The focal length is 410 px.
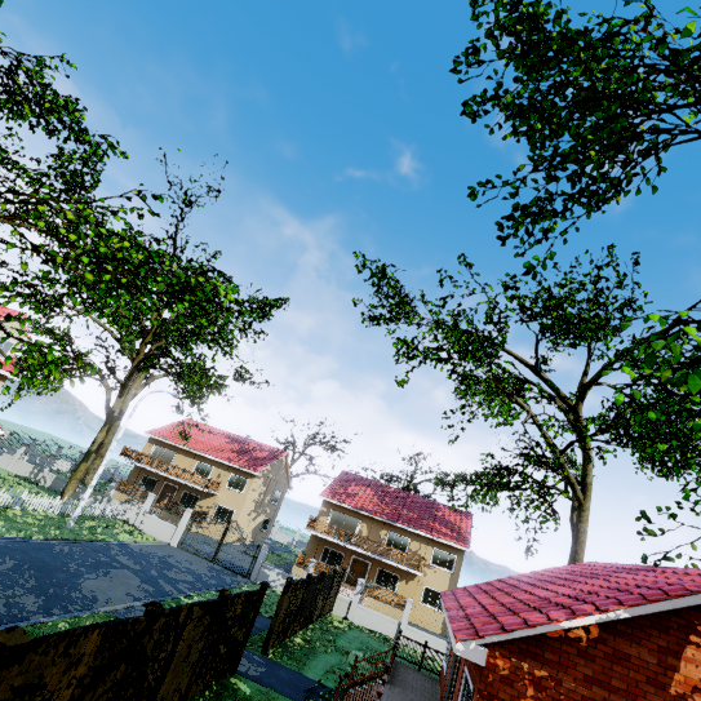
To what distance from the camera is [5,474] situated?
1218 inches

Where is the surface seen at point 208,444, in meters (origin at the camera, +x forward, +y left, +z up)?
(42.99, 14.83, -9.98)

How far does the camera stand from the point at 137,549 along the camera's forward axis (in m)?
23.7

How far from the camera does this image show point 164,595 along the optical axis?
1762 cm

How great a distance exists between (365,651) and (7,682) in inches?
715

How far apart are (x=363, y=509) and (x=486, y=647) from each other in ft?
95.0

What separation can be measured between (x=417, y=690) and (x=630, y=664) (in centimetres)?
888

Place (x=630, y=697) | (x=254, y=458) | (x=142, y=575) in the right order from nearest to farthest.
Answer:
(x=630, y=697)
(x=142, y=575)
(x=254, y=458)

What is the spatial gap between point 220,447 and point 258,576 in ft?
61.8

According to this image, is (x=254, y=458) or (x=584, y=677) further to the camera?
(x=254, y=458)

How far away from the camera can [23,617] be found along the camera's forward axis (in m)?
11.6

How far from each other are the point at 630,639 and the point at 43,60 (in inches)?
667

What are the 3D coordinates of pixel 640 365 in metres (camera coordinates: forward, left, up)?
(8.40, -5.94, -0.34)

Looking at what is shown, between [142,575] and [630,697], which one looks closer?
[630,697]

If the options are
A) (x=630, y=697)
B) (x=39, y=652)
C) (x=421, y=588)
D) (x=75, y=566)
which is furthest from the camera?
(x=421, y=588)

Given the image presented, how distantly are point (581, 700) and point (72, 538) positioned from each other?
75.0 feet

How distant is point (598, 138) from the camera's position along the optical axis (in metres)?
4.73

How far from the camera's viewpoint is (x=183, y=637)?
9105 millimetres

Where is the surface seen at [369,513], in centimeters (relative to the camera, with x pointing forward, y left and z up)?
(3592, -172, -1442)

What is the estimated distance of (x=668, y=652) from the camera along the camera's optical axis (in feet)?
26.3

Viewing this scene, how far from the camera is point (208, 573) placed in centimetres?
2404

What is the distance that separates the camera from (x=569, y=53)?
5.25 m
